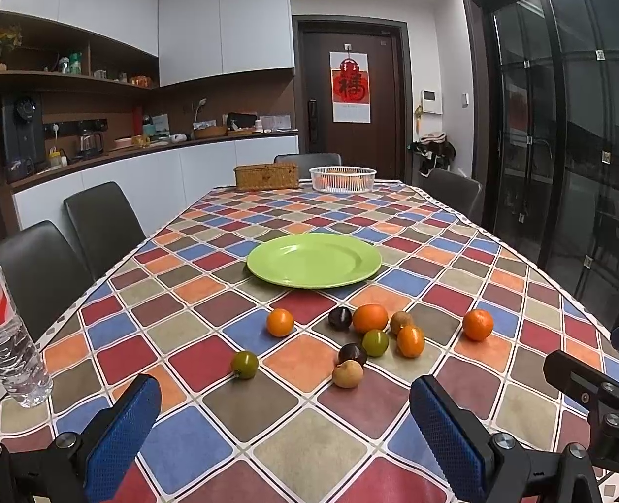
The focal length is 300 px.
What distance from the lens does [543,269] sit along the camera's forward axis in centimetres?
130.0

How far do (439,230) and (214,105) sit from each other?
6.992 ft

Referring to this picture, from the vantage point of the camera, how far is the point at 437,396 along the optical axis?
0.282ft

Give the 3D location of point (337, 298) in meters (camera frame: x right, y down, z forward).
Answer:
(0.038, 0.063, 0.403)

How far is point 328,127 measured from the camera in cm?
246.6

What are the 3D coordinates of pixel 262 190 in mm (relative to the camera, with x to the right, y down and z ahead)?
(-178, -237, 1153)

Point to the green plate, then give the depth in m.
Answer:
(314,260), 0.507 m

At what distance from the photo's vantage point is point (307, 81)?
7.576ft

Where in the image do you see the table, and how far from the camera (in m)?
(235, 415), 0.224 m

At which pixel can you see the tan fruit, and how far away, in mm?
[346, 374], 247 mm

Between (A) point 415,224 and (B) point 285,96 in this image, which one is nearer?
(A) point 415,224

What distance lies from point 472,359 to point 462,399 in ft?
0.21

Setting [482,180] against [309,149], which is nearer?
[482,180]

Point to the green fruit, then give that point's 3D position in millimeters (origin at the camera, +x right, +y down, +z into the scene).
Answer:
(244,364), at (-59, 103, 259)

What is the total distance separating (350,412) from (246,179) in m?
1.05

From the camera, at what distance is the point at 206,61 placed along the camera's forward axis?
5.856ft

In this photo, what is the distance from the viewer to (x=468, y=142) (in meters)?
1.91

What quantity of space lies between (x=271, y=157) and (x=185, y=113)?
856 mm

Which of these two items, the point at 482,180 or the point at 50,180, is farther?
the point at 482,180

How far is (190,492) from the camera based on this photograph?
151mm

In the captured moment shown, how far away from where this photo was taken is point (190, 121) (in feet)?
7.17
